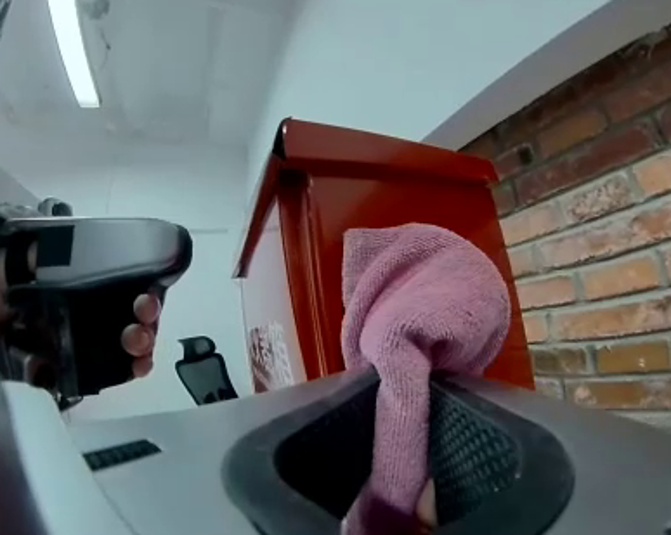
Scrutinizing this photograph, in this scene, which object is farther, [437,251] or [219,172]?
[219,172]

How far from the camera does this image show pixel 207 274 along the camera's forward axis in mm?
2356

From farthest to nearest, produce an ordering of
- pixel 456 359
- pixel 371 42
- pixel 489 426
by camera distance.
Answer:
pixel 371 42 > pixel 456 359 > pixel 489 426

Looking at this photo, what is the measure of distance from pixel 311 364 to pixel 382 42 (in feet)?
1.953

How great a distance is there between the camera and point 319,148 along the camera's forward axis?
12.6cm

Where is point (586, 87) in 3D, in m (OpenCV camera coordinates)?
(0.344, -0.256, 0.207)

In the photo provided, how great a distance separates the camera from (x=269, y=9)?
1.155 m

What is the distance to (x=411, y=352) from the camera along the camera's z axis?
95 mm

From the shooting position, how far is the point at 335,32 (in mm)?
616

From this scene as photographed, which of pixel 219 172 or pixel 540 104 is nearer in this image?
pixel 540 104

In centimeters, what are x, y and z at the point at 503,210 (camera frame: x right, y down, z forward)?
(28.8, -9.6, 38.3)

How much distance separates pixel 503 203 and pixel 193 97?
2.415 meters

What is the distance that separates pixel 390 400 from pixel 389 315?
3.2 cm

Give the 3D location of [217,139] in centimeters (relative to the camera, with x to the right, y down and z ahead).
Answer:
(-122.0, -121.8, 243.4)

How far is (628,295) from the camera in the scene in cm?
21.1

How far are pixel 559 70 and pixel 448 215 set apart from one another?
285mm

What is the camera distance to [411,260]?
4.22 inches

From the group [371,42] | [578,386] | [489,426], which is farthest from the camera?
[371,42]

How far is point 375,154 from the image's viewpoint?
0.141 m

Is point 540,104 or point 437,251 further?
point 540,104

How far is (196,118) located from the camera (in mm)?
2096

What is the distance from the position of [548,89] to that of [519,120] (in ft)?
0.312

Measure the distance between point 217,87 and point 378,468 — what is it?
2.413 metres
